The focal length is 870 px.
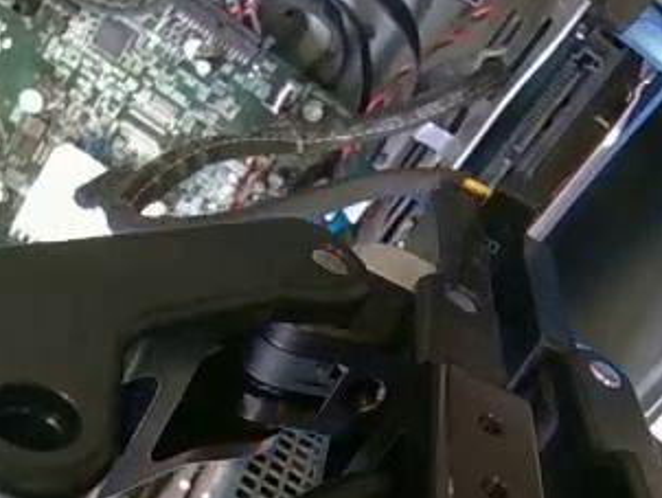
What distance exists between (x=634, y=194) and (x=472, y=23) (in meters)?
0.092

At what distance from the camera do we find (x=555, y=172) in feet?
0.606

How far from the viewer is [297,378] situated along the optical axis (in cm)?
10.8

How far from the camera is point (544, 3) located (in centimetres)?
19.4

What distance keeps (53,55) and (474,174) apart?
0.652ft

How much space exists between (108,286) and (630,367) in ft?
0.521

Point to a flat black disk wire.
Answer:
(371,185)

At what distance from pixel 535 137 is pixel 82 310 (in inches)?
4.84

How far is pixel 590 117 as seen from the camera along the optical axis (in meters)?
0.180

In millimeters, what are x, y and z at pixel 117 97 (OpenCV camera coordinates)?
(-77, -55, 333)

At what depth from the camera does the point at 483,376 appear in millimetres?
105

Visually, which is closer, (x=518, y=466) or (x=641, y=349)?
(x=518, y=466)

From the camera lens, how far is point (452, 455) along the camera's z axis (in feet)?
0.277

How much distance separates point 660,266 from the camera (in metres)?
0.233

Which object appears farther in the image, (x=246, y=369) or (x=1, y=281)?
(x=246, y=369)

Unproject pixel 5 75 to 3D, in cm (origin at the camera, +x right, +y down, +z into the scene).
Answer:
(-11.7, -6.3, 33.8)

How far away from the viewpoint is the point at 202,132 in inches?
13.07

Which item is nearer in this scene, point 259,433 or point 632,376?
point 259,433
